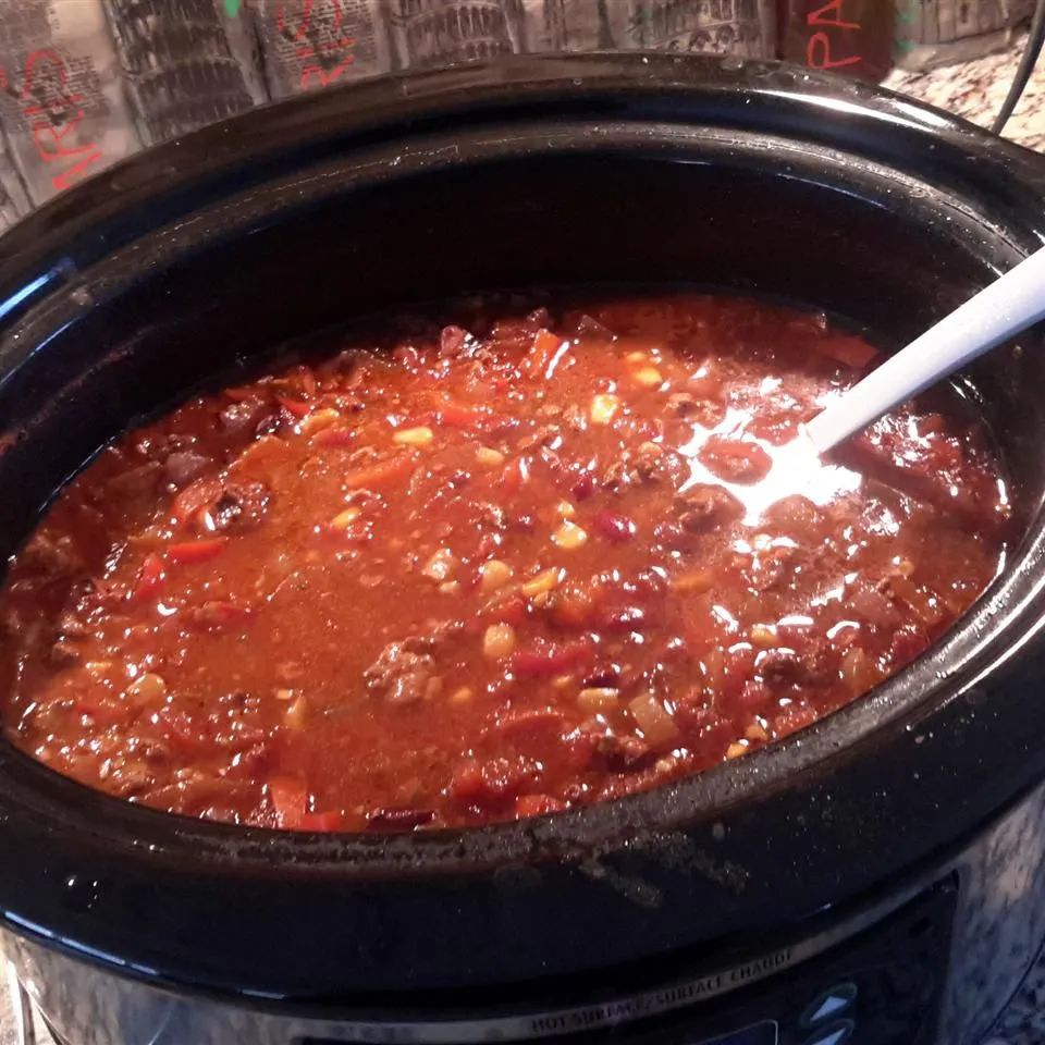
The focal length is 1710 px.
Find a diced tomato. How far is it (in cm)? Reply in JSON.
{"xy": [550, 659], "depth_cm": 45.5}
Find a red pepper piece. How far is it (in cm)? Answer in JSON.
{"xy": [530, 723], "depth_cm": 44.0}
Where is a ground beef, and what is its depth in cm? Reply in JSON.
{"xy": [400, 674], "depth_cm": 45.3}
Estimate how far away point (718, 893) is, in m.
0.323
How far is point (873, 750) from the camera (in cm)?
33.7
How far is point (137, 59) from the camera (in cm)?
57.5
